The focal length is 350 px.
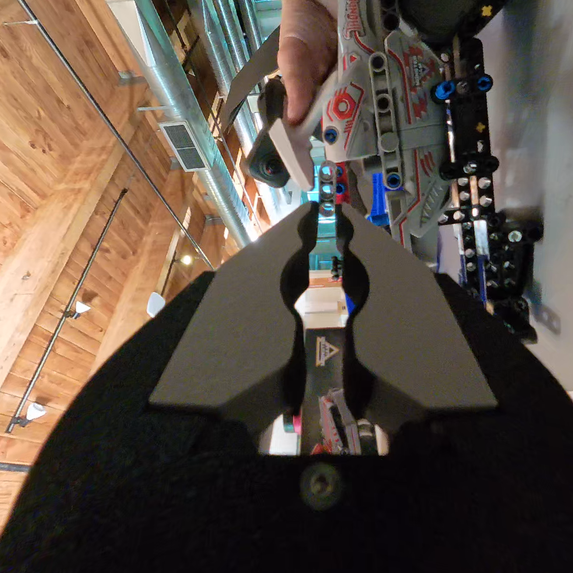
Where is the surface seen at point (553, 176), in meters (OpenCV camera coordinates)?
(0.108, -0.044, 0.125)

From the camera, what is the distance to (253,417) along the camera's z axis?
73 millimetres

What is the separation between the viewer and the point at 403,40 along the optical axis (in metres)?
0.126

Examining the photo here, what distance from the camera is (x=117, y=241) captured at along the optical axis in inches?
157.60

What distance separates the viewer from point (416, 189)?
14.2cm

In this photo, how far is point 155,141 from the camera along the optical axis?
4627 millimetres

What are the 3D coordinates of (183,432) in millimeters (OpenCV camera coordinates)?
(-17, 24, 66)

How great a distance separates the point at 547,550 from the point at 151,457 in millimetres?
57

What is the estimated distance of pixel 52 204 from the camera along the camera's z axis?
3081 mm

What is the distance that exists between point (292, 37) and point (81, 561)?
23.1 cm

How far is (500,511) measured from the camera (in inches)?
1.92

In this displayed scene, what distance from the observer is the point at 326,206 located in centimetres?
13.2

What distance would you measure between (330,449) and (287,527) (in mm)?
262

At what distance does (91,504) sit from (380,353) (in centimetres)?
5.3

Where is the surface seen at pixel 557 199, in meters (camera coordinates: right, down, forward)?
(0.108, -0.035, 0.125)

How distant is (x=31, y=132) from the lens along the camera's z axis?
2.975 metres
